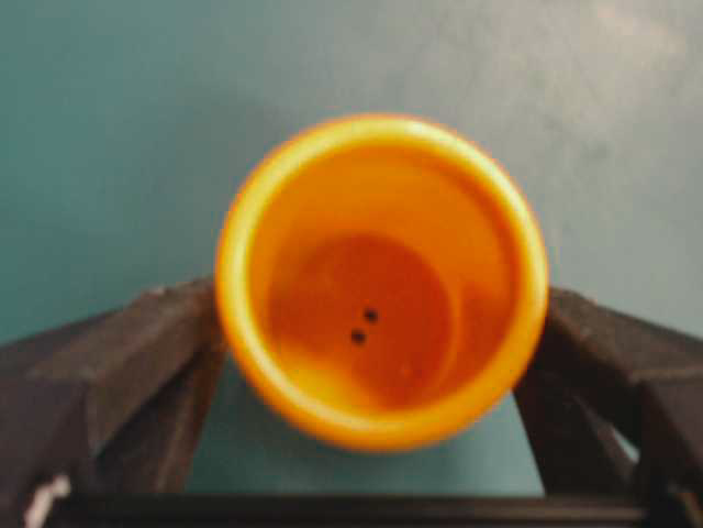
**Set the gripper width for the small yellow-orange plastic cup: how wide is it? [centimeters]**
5.8 cm

